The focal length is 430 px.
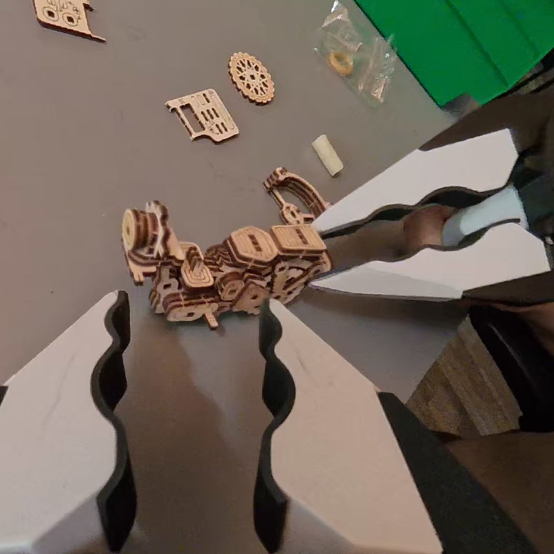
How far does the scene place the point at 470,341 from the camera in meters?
1.940

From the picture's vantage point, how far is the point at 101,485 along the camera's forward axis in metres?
0.063

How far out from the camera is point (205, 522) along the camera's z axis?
161 mm

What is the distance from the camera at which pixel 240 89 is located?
274mm

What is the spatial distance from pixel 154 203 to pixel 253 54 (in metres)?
0.194

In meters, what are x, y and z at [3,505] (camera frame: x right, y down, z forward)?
(-0.043, 0.036, 0.057)

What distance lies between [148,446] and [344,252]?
17.6 cm

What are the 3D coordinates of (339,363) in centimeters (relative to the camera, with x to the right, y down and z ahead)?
(1.4, 2.1, 10.3)

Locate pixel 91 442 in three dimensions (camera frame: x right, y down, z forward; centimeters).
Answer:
(-3.4, 3.1, 7.1)

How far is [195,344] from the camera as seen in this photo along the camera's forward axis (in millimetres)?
190

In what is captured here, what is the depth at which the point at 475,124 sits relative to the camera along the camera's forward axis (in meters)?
0.220

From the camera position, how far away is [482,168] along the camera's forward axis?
0.711 ft

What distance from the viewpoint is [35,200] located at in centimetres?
16.4

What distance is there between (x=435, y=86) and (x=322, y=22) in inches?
5.27

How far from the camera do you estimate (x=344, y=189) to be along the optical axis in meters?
0.313
